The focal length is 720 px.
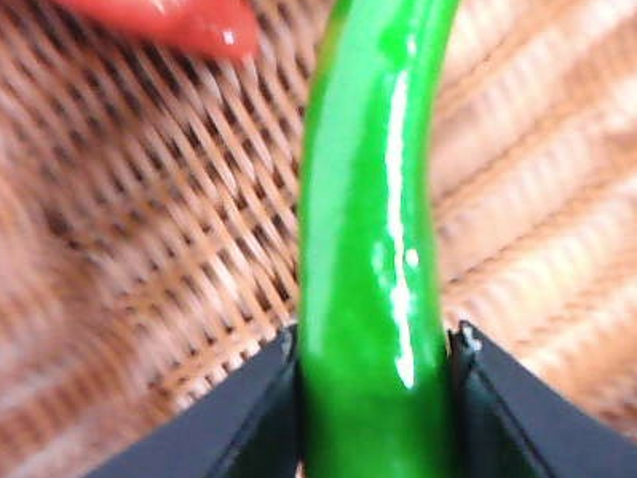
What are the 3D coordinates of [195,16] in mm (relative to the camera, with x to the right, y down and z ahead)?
(-28, -51, 168)

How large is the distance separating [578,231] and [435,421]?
0.325 ft

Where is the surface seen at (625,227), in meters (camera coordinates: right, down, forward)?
(0.080, -0.003, 0.184)

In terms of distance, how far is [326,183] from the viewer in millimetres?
106

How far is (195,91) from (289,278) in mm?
53

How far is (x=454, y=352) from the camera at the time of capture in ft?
0.364

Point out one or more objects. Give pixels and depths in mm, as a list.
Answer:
- pepper (371, 294): 103 mm

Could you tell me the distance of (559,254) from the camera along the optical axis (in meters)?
0.186

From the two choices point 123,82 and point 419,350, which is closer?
point 419,350

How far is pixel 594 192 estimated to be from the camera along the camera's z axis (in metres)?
0.184

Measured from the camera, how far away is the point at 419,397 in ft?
0.343

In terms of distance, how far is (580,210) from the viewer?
185 mm

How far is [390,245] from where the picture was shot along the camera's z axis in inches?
4.07

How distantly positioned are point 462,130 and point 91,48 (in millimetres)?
95

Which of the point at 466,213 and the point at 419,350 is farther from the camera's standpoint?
the point at 466,213

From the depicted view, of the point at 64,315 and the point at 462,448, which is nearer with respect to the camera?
the point at 462,448

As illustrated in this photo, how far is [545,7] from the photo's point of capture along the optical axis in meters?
0.174

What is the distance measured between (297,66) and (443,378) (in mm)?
105
